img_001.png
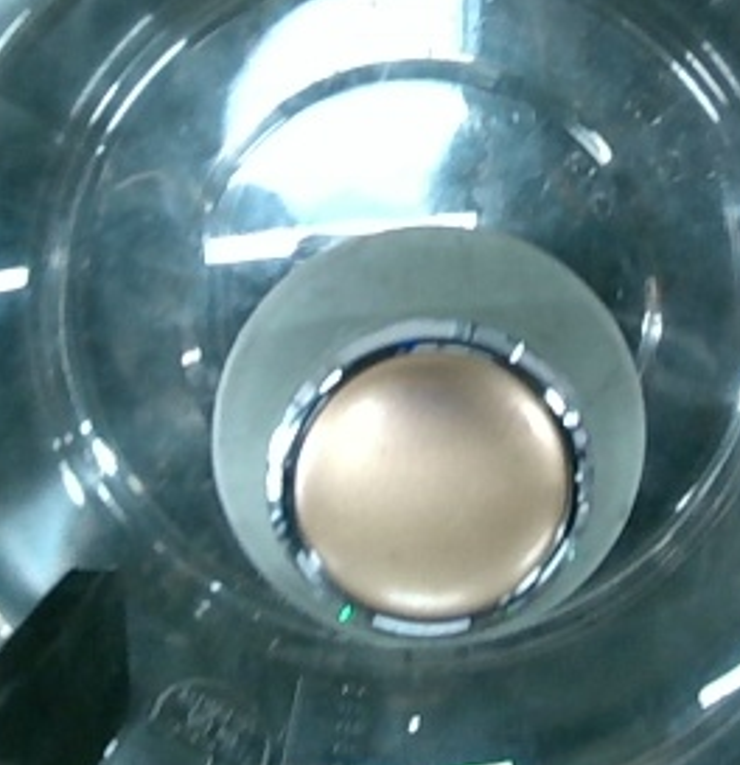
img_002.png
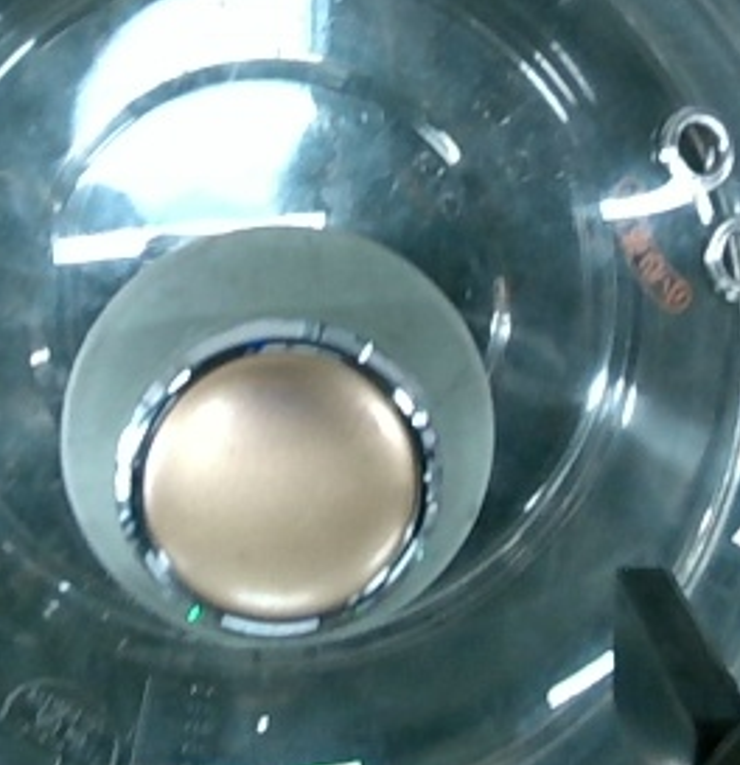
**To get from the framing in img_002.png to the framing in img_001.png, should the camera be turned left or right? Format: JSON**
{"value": "left"}

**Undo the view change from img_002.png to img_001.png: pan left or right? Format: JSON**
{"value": "right"}

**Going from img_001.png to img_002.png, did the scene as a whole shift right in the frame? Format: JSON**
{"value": "no"}

